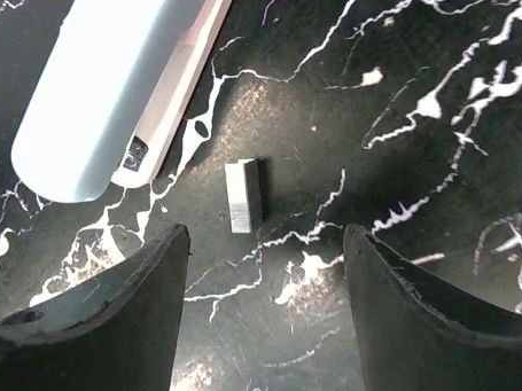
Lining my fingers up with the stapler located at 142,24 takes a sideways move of 3 centimeters left.
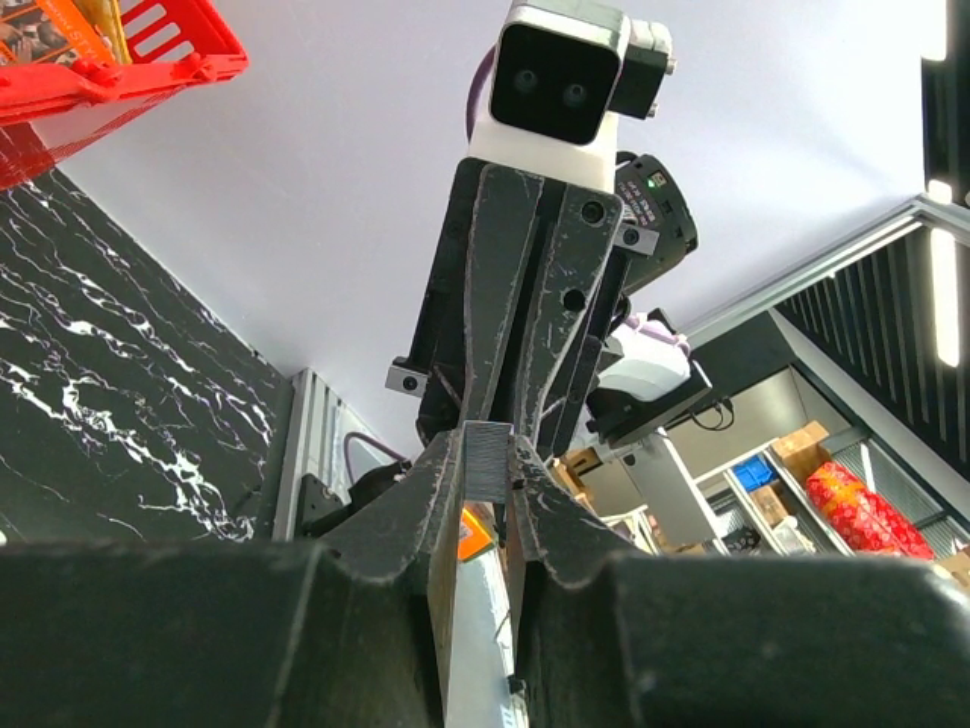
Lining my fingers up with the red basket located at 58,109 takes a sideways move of 19 centimeters left.
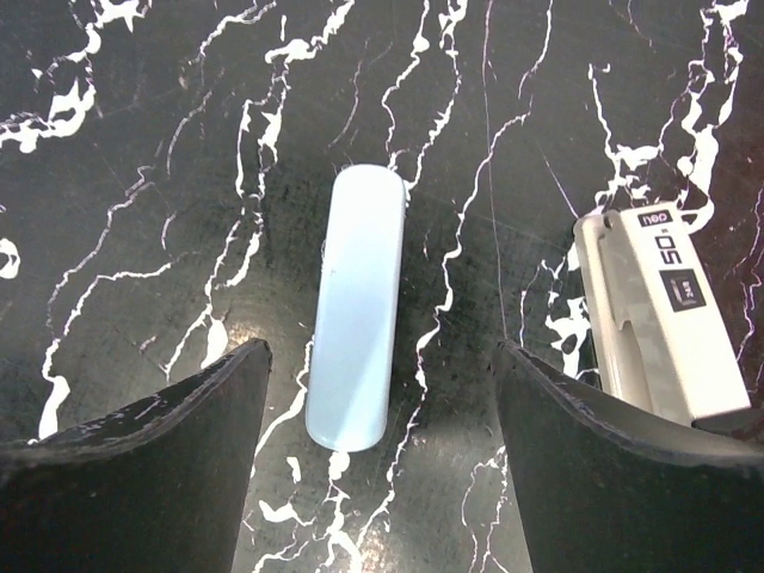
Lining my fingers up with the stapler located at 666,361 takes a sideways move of 10 centimeters right.
